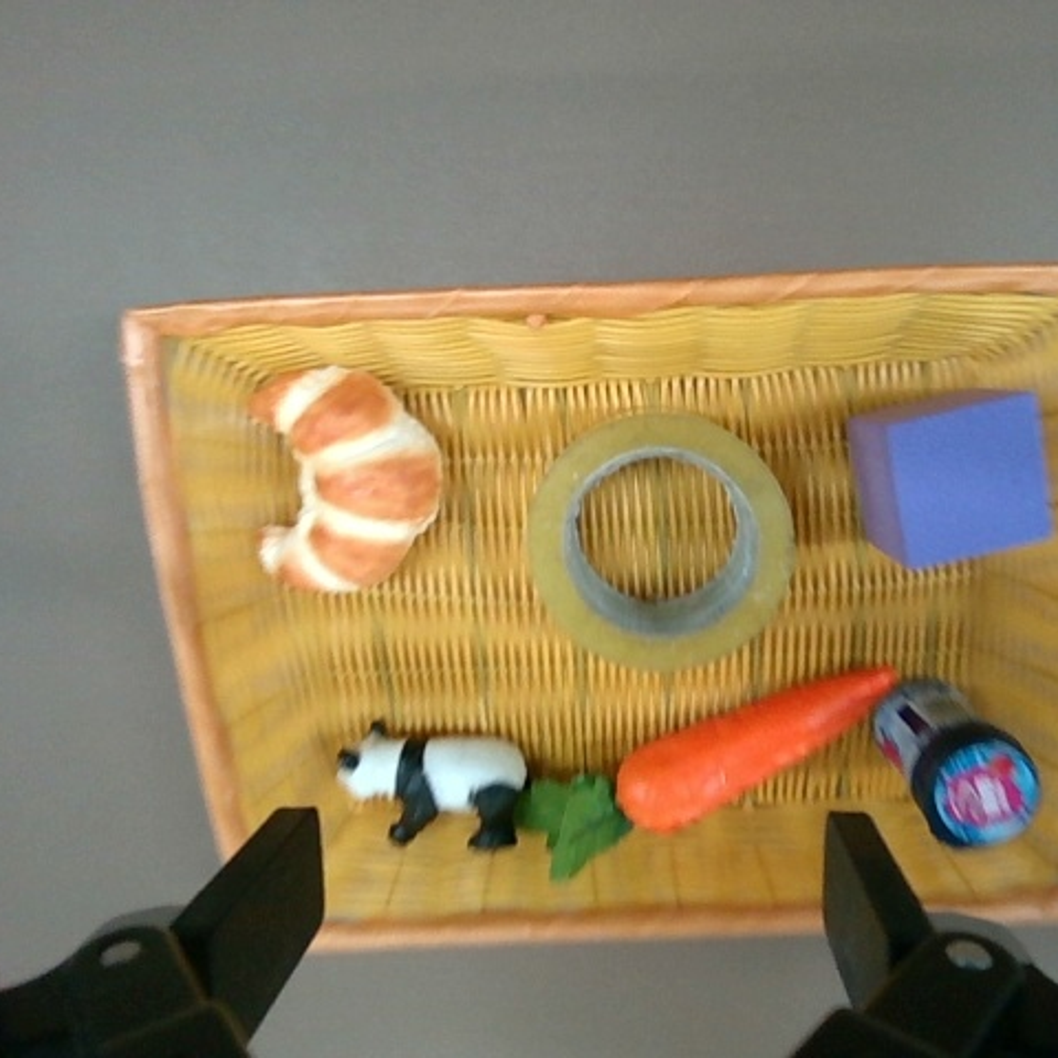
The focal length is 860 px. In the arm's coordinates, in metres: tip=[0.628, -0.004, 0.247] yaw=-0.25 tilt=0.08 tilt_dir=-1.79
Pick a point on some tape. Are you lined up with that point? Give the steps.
Tape: at (699, 627)
Where the gripper would land: (601, 600)
Error right in the image: about 0.043 m
Error up in the image: about -0.011 m
Image right, in the arm's axes = (cos(yaw), sin(yaw)) = (cos(-0.25), sin(-0.25)) = (0.969, -0.247)
Image up, in the arm's axes = (-sin(yaw), cos(yaw)) = (0.247, 0.969)
Move = error right * image right + error up * image up = 0.043 * (0.969, -0.247) + (-0.011) * (0.247, 0.969) = (0.039, -0.021) m
New position = tip + move = (0.628, -0.004) + (0.039, -0.021) = (0.667, -0.025) m
Distance to move = sqrt(0.039^2 + (-0.021)^2) = 0.044 m
Lined up (within 0.02 m)? 0.044 >= 0.02, so no
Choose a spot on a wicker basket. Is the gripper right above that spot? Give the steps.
Wicker basket: at (510, 373)
Where the gripper would land: (601, 600)
Error right in the image: about -0.040 m
Error up in the image: about 0.099 m
Image right, in the arm's axes = (cos(yaw), sin(yaw)) = (cos(-0.25), sin(-0.25)) = (0.969, -0.247)
Image up, in the arm's axes = (-sin(yaw), cos(yaw)) = (0.247, 0.969)
Move = error right * image right + error up * image up = -0.040 * (0.969, -0.247) + 0.099 * (0.247, 0.969) = (-0.014, 0.106) m
New position = tip + move = (0.628, -0.004) + (-0.014, 0.106) = (0.614, 0.102) m
Distance to move = sqrt((-0.014)^2 + 0.106^2) = 0.107 m
Lined up (within 0.02 m)? 0.107 >= 0.02, so no
